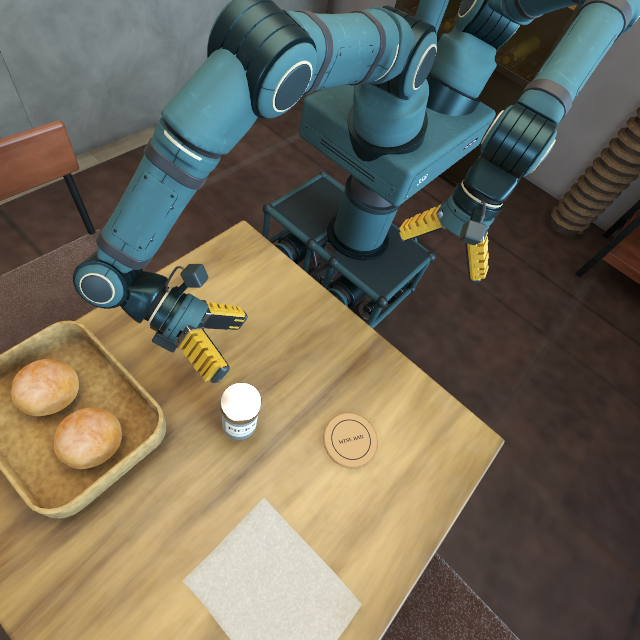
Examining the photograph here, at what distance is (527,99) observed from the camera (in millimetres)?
516

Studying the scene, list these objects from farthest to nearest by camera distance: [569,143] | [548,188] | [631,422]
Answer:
[548,188] → [569,143] → [631,422]

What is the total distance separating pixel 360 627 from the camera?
59.0 cm

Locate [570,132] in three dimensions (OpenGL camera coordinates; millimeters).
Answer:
(1316, 985, -2245)

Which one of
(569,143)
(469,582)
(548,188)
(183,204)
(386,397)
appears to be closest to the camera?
(183,204)

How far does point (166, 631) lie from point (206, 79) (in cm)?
66.3

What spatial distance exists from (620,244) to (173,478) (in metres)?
2.246

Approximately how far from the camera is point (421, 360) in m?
1.727

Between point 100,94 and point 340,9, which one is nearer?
point 100,94

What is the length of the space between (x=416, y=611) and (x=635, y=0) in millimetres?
1044

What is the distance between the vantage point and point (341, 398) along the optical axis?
0.766 m

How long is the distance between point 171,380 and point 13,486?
25.1 centimetres

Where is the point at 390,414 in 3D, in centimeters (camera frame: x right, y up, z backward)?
(12.6, -17.0, -76.7)

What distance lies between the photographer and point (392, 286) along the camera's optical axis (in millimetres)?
1251

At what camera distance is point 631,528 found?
1.515 meters

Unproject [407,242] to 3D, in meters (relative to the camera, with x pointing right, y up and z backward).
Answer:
(0.278, 0.246, -1.359)

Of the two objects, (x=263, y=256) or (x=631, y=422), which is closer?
(x=263, y=256)

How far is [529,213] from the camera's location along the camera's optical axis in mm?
2365

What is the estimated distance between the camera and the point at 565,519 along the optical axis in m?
1.489

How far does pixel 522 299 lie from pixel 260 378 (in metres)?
1.650

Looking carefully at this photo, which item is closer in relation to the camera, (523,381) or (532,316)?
(523,381)

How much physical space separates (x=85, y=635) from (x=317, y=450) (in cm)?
38.2

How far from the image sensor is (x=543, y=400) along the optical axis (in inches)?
68.21
